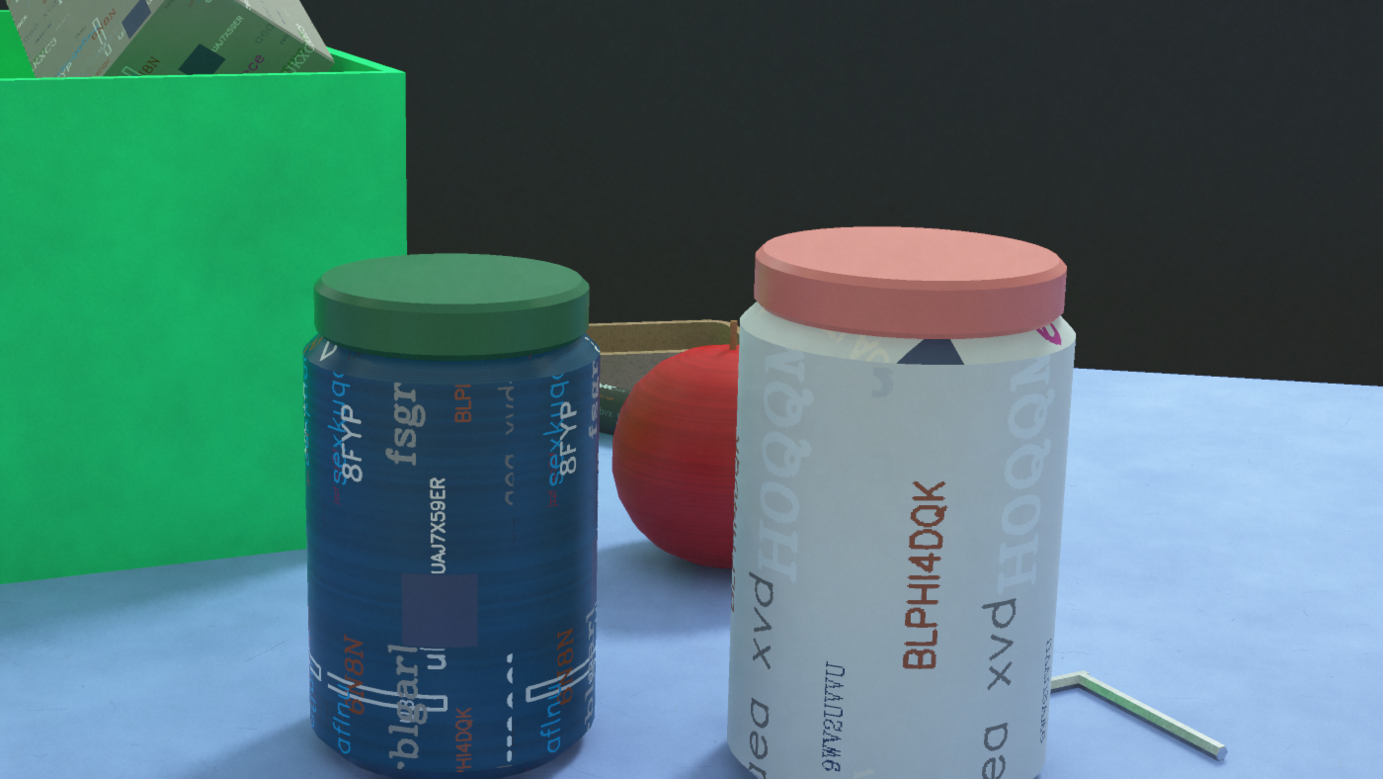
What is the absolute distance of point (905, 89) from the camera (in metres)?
1.210

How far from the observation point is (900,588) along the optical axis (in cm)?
53.5

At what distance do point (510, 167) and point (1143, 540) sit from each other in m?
0.572

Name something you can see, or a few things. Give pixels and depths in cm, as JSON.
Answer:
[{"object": "hex key", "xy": [1139, 712], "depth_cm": 62.6}]

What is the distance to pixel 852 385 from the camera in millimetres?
526

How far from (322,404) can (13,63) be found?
0.481 m

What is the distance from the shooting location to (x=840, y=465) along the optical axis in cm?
53.1

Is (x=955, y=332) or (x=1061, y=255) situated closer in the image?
(x=955, y=332)

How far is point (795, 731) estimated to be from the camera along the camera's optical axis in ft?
1.820

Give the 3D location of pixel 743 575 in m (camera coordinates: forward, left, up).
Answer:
(0.565, -0.014, -0.050)

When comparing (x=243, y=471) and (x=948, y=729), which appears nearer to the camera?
(x=948, y=729)

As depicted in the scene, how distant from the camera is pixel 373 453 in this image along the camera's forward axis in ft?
1.795

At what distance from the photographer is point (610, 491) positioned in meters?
0.839

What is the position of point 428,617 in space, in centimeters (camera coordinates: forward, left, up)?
(55.5, 6.9, -6.0)

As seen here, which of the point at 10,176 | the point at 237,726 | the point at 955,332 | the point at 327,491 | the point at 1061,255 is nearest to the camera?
the point at 955,332

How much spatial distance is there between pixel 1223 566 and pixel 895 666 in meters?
0.268

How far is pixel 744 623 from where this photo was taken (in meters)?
0.567

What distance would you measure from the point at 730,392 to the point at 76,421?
222 millimetres
